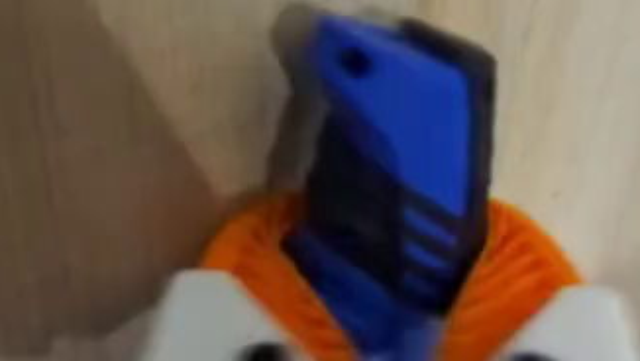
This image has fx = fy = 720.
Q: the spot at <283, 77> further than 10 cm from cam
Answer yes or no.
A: yes
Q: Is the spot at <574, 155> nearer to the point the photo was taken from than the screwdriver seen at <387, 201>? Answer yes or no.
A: no
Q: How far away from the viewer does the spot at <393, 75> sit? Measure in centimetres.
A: Around 16.5 cm.
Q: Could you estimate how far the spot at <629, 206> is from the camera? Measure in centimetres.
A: That's 31.3 cm.
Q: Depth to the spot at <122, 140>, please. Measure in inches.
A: Roughly 6.2 in from the viewpoint.
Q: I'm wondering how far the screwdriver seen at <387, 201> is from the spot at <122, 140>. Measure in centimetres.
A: I get 6.1 cm.
